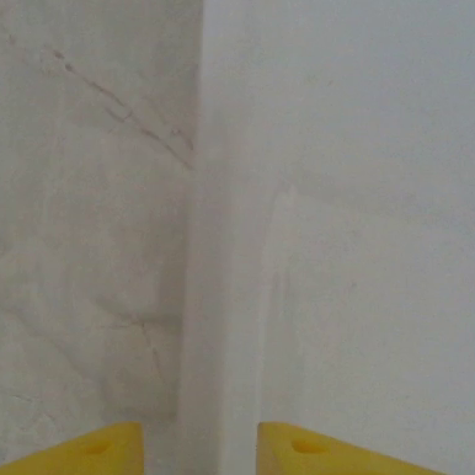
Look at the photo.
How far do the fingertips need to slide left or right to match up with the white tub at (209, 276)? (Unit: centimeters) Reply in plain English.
Laterally, the white tub at (209, 276) lies away from the gripper tips by 0.3 centimetres to the right.
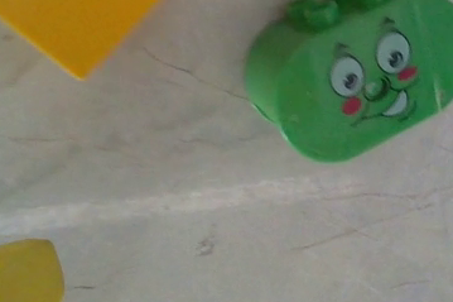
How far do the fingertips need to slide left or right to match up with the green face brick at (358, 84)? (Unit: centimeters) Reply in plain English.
Laterally, the green face brick at (358, 84) lies away from the gripper tips by 1.7 centimetres to the right.
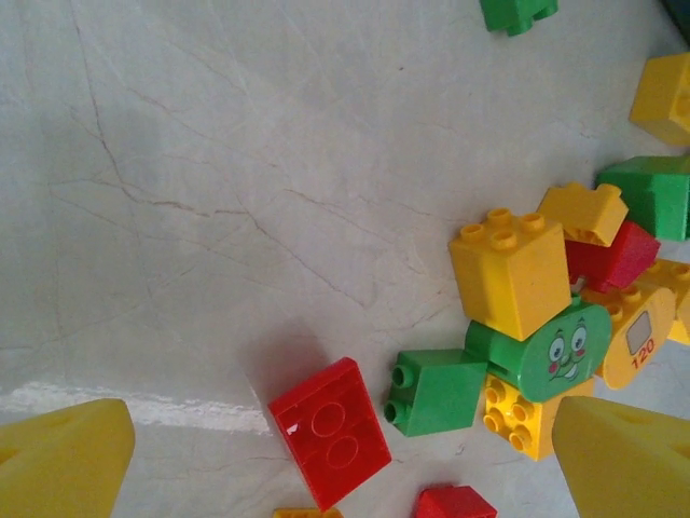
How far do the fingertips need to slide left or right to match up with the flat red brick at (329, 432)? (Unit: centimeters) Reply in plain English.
Laterally, the flat red brick at (329, 432) lies away from the gripper tips by 0.4 centimetres to the left.
